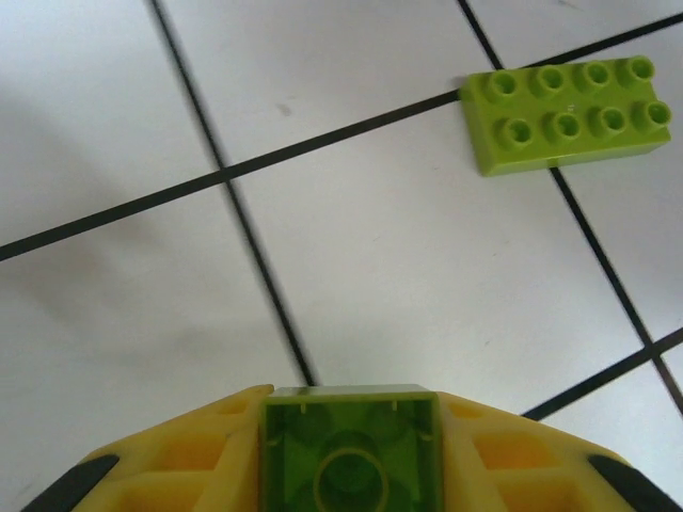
At what distance from the camera does point x=612, y=213 appear in cm?
13.8 centimetres.
Looking at this photo, what's the depth of point x=255, y=410 in cm?
8.1 centimetres.
For this image, determine the depth of point x=163, y=275. (Unit: cm)
11.7 centimetres.
the depth at point x=489, y=431 in cm?
7.2 centimetres.
What's the z-distance of point x=24, y=153 from the camera in cm?
11.9 centimetres.
